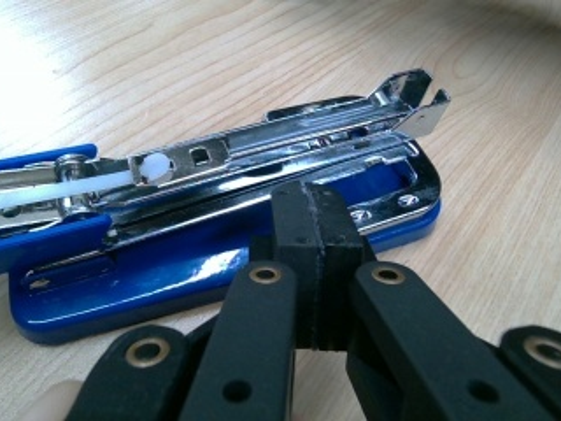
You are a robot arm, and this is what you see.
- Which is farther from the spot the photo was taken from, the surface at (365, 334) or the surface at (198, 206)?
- the surface at (198, 206)
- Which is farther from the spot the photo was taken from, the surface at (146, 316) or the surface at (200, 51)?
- the surface at (200, 51)
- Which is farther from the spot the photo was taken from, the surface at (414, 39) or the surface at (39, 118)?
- the surface at (414, 39)
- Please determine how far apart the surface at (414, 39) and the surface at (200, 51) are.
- 11 centimetres
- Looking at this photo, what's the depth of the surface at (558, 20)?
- 23 centimetres
